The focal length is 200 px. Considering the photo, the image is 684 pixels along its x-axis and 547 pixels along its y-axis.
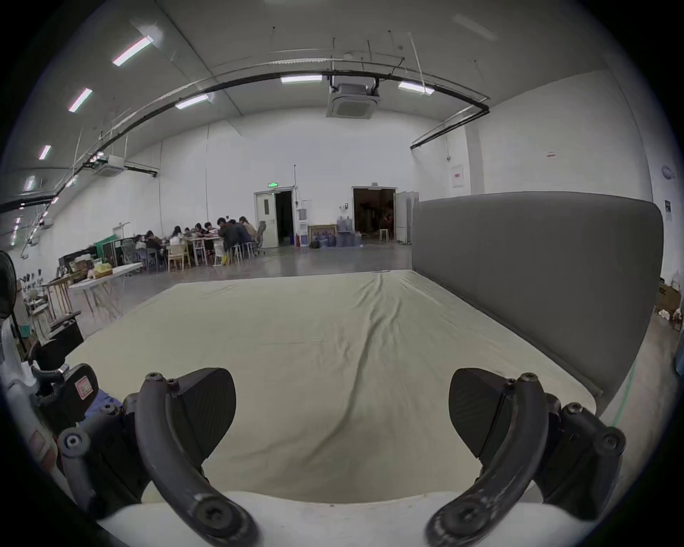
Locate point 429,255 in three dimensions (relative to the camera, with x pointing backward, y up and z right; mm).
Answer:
(-1212, 114, 556)

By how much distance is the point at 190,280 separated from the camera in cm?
338.7

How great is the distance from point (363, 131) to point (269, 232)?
5125 millimetres

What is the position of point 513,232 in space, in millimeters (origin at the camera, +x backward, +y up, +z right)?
(-540, 147, 610)

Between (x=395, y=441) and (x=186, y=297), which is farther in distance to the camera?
(x=186, y=297)

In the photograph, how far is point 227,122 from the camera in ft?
17.75

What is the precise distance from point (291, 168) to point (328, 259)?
3958mm

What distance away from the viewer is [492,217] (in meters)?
0.64

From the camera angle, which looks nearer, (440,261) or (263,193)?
(440,261)

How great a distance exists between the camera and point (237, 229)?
458.4cm

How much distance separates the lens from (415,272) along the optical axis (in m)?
1.40

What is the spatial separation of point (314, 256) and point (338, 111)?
3.62m

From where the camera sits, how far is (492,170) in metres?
5.43

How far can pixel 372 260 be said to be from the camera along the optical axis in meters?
4.60

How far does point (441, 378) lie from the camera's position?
446 mm

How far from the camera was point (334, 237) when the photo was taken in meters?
6.51

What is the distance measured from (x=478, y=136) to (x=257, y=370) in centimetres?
946.0

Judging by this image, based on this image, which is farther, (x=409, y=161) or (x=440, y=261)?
(x=409, y=161)

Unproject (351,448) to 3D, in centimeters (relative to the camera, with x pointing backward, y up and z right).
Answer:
(-28.8, -32.9, 1.8)

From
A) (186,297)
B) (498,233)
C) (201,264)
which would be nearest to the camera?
(498,233)

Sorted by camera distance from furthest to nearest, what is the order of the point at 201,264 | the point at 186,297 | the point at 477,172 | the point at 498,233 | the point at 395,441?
the point at 477,172 → the point at 201,264 → the point at 186,297 → the point at 498,233 → the point at 395,441

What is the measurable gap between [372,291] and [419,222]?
0.61 m

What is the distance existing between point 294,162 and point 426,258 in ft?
22.06
